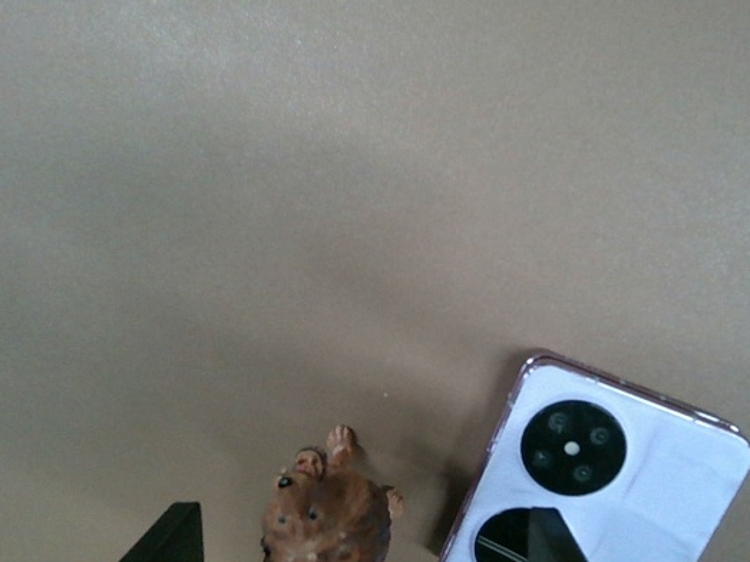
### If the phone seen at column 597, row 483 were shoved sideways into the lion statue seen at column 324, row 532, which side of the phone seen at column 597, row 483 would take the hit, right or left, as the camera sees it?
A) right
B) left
B

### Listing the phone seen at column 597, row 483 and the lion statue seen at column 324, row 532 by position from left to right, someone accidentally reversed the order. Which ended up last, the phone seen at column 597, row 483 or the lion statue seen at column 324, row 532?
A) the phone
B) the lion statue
B

